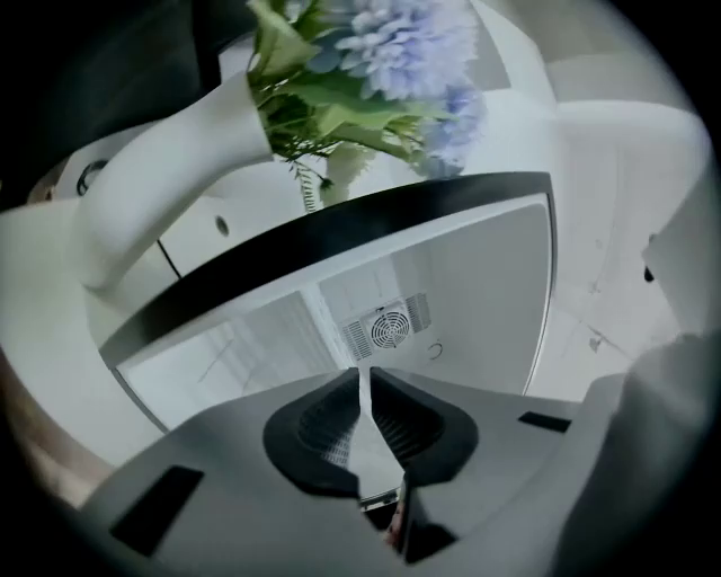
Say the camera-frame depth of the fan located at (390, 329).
approx. 32.2 cm
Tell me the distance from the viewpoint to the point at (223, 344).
approx. 18.6 cm
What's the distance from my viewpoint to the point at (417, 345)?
approx. 35.0 cm
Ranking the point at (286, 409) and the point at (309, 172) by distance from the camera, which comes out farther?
the point at (309, 172)
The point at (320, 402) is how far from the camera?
approx. 6.7 cm
